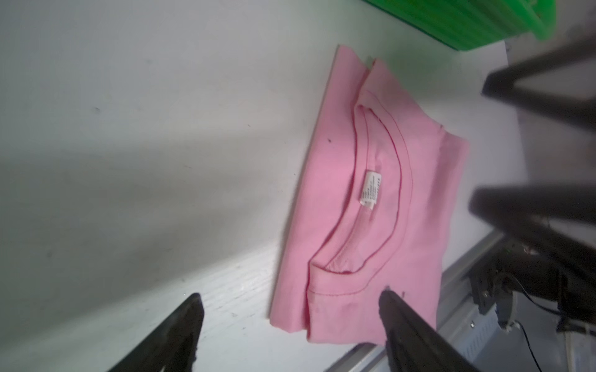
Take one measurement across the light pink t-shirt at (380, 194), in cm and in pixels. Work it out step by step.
Actual size ≈ 27.2 cm
Edge pixels: (347, 342), (404, 91)
Size in pixels = √((404 - 347)² + (342 - 91)²) = 257 px
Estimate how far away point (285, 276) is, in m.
0.17
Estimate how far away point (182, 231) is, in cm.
14.7
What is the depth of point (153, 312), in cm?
13.7
